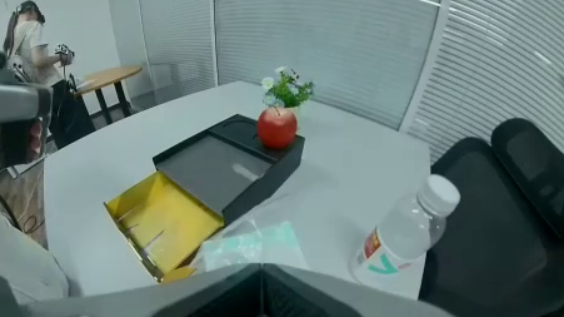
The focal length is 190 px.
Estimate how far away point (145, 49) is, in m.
1.55
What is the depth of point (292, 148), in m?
0.37
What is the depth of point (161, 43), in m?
1.35
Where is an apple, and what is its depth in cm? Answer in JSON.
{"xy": [278, 124], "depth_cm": 33.7}
